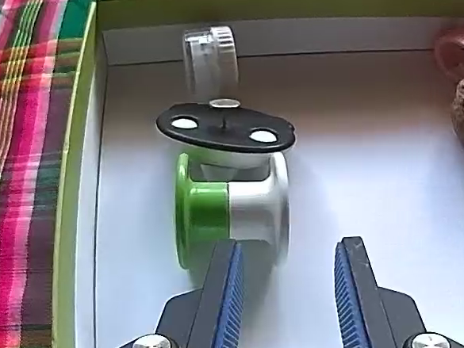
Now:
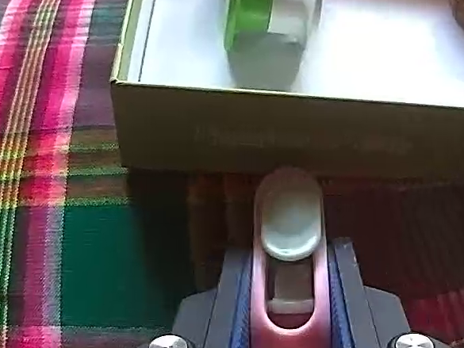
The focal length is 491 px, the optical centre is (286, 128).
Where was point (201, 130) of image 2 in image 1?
out of view
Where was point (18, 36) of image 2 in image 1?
out of view
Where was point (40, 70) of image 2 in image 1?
out of view
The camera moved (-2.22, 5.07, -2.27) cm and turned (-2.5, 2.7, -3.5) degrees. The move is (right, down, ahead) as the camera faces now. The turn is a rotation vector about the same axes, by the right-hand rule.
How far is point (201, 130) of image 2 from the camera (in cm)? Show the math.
Match in image 1: out of view, so can't triangulate
Estimated depth: about 12.8 cm
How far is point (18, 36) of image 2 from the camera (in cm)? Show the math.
Match in image 1: out of view, so can't triangulate
Estimated depth: about 17.1 cm
